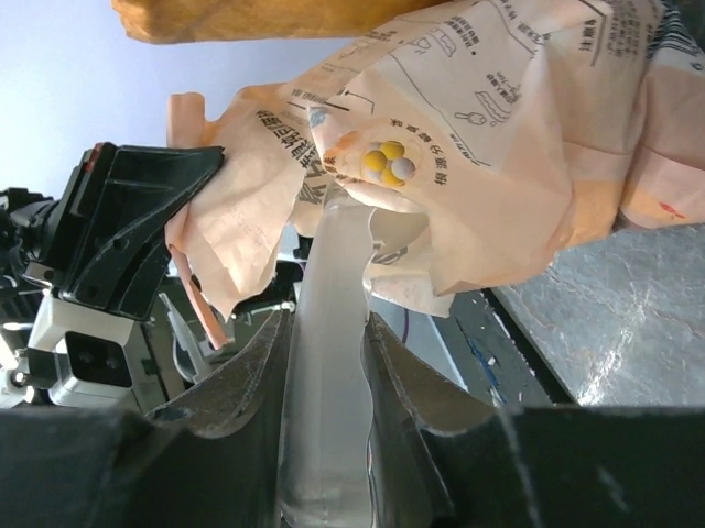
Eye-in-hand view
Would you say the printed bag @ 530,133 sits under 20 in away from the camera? Yes
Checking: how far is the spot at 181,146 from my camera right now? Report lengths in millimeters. 287 mm
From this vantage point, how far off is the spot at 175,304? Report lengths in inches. 35.1 in
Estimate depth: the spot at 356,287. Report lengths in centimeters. 14.3 cm
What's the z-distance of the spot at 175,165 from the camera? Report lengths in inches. 11.0 in
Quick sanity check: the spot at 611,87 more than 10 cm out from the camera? Yes
